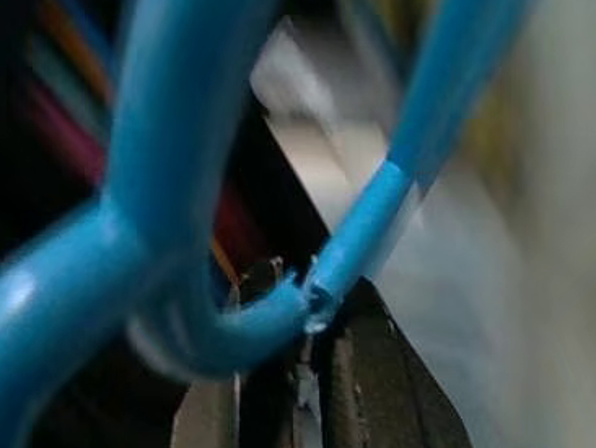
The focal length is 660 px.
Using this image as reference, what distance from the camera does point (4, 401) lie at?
5.8cm

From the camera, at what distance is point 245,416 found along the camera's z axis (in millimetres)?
76

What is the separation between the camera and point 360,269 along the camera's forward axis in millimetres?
90

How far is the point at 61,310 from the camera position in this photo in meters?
0.058

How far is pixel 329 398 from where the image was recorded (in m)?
0.078

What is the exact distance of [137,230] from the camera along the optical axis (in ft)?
0.203

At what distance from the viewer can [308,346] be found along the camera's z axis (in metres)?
0.083

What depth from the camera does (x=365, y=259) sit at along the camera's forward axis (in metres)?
0.091

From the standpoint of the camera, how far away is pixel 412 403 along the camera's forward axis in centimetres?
7.5
